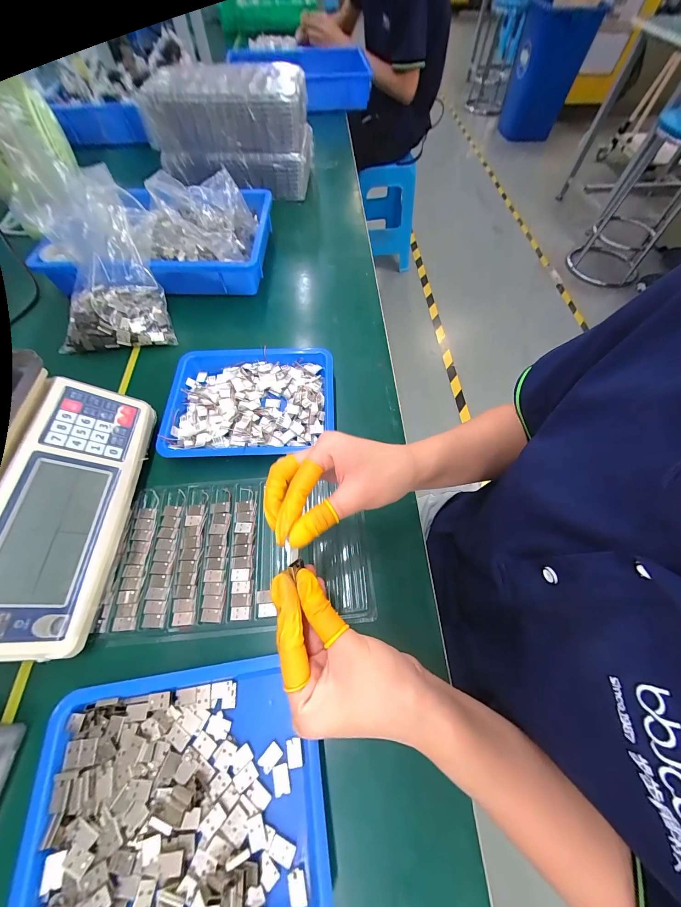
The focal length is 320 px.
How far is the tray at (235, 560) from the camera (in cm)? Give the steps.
Edges: (100, 610), (375, 594)
Physical size ~ 30.0 cm
Size in the image = sqrt((375 - 100)**2 + (610 - 594)**2) = 275 px
Distance from the camera = focal length * physical size / size in the image = 320 * 30.0 / 275 = 34.9 cm
